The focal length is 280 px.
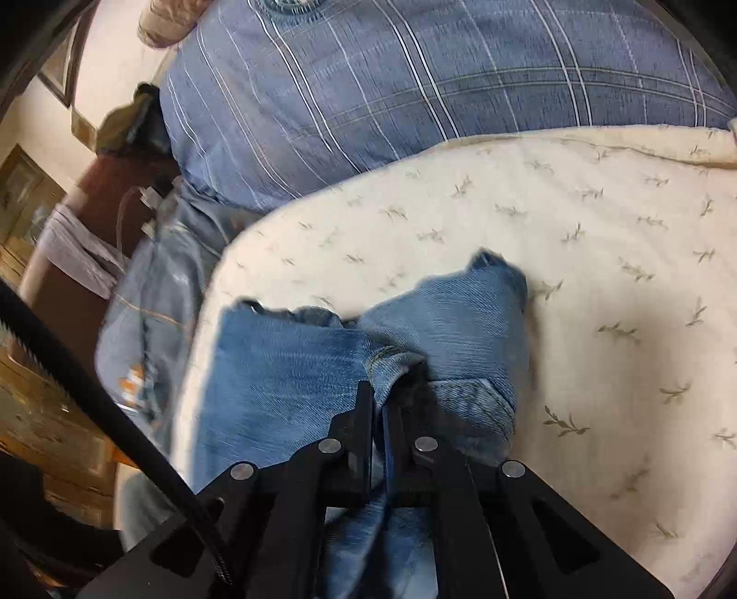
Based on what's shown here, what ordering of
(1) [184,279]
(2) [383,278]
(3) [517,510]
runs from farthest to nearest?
(1) [184,279]
(2) [383,278]
(3) [517,510]

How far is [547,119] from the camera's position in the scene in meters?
0.183

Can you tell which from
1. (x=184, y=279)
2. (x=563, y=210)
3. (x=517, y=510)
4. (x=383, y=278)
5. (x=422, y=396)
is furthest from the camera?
(x=184, y=279)

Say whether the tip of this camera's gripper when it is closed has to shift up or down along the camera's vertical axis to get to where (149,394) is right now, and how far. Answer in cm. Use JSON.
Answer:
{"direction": "down", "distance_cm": 11.3}

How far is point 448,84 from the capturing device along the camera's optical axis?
8.27 inches

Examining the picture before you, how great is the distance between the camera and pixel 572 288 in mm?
132

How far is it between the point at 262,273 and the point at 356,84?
26.1cm

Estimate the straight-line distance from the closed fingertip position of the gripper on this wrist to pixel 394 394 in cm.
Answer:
2.6

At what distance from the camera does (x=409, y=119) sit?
0.261m

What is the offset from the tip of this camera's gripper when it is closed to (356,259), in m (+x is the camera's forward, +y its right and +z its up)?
(0.122, -0.013, 0.082)

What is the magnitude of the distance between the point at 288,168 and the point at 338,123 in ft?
0.402

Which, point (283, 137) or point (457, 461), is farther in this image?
point (283, 137)

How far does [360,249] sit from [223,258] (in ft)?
1.076

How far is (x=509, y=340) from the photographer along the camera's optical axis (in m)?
0.113

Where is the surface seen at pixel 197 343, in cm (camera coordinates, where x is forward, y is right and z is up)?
(39.8, -28.1, -5.3)

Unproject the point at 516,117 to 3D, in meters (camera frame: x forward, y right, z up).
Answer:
(0.201, 0.144, 0.189)

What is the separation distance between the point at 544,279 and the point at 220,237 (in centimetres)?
53.9

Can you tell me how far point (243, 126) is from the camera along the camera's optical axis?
356 mm

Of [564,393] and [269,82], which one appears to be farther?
[269,82]

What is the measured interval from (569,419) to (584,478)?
0.032 m

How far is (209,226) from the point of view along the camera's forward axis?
485 mm

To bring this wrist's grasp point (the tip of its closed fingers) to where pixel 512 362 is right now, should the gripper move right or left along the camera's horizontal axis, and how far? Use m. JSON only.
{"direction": "right", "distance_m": 0.060}

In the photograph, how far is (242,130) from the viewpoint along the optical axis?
36.3cm

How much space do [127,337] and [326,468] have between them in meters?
0.566

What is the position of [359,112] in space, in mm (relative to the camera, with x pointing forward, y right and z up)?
(279, -12, 238)

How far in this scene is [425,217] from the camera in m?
0.226

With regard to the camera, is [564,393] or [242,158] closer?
[564,393]
